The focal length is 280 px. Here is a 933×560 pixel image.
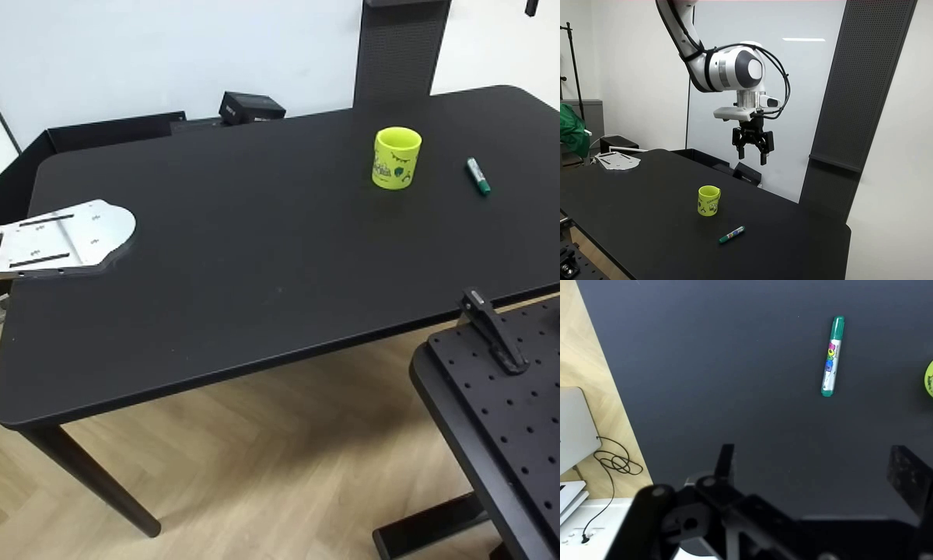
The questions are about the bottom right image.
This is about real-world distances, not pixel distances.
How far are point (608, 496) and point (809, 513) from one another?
1.500 m

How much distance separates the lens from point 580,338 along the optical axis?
4.476 ft

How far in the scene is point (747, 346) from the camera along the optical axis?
45.4cm

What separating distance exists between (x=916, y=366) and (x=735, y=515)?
42.7cm

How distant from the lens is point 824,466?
1.652 ft

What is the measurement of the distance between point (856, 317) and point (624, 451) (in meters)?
1.444

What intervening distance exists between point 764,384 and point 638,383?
225mm

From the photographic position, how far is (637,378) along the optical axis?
51.3 cm

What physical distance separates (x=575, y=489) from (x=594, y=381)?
0.662 meters

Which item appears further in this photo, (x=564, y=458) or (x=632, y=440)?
(x=632, y=440)

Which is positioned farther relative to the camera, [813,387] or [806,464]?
[806,464]

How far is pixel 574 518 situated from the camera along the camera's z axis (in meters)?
1.573

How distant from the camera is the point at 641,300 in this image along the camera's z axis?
1.509ft

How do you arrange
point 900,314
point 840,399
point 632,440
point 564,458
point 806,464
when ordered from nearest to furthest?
point 900,314 → point 840,399 → point 806,464 → point 564,458 → point 632,440

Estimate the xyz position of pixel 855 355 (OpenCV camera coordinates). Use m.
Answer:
(0.165, -0.098, 0.426)

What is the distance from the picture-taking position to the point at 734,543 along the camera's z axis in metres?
0.098

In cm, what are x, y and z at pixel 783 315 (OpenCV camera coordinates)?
(5.6, -15.7, 42.6)

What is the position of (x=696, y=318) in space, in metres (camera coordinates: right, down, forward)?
(-0.079, -0.160, 0.453)

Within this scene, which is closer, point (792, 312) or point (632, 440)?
point (792, 312)

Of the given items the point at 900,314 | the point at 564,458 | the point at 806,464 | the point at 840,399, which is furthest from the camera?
the point at 564,458

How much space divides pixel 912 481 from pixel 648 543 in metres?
0.117

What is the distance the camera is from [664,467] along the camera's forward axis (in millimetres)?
573

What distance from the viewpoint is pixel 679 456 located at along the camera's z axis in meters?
0.556
